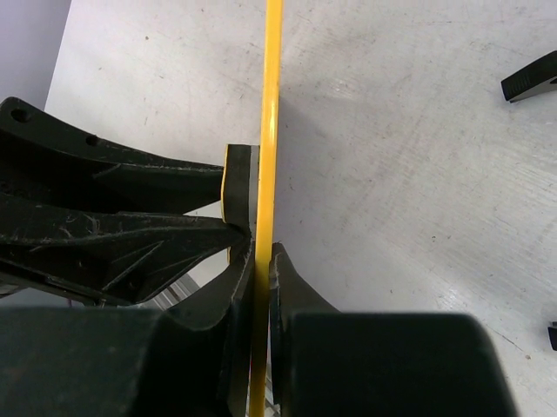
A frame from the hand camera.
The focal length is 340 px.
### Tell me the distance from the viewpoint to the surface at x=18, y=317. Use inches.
Somewhere near 1.4 in.

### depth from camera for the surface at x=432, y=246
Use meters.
It's about 0.242 m away.

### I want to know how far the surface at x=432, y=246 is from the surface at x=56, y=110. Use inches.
Roughly 25.8 in.

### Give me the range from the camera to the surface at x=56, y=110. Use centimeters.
60.1 cm from the camera.

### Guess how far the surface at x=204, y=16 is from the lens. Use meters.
The camera is 0.380 m from the surface at x=204, y=16.

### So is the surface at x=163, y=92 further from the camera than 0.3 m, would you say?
Yes

